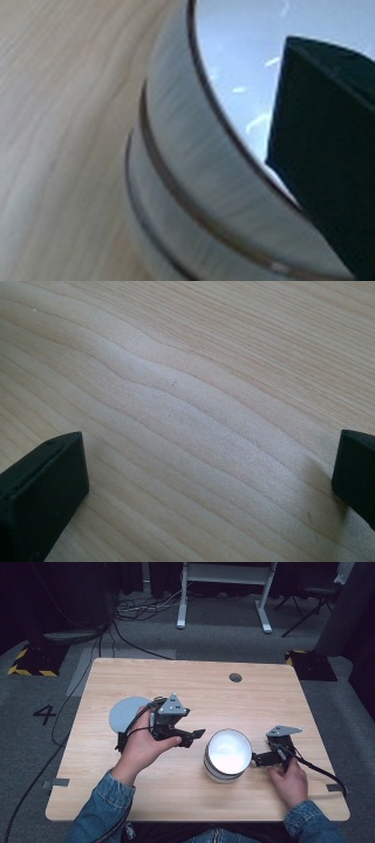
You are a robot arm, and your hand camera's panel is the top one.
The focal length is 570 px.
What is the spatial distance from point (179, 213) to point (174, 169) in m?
0.016

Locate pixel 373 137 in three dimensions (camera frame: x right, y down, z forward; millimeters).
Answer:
(25, -1, 88)

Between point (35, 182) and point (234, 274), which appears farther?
point (35, 182)

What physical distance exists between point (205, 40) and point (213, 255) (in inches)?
2.65

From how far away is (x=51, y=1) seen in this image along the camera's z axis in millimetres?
357

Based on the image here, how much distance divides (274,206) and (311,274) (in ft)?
0.088

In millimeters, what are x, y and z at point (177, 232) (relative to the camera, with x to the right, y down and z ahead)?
(-5, 30, 194)

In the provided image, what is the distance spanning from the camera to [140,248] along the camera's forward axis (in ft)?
0.746

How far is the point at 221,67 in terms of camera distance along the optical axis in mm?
186

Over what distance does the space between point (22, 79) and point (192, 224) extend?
17.2 cm

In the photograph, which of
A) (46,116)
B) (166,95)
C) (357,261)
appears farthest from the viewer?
(46,116)

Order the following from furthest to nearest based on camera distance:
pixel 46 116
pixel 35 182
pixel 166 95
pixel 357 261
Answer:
1. pixel 46 116
2. pixel 35 182
3. pixel 166 95
4. pixel 357 261

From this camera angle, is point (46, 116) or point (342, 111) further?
point (46, 116)

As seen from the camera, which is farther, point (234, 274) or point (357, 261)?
point (234, 274)

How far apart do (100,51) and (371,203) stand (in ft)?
0.889

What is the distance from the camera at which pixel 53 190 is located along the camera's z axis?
28.1 centimetres

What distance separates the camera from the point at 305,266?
0.571ft

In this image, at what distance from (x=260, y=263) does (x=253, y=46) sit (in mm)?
71

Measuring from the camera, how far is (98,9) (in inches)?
14.24

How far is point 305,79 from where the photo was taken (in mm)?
102

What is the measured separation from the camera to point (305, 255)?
17.1 cm

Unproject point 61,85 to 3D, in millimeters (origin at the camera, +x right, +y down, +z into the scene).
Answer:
(-72, -31, 320)

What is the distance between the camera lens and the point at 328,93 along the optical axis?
97mm
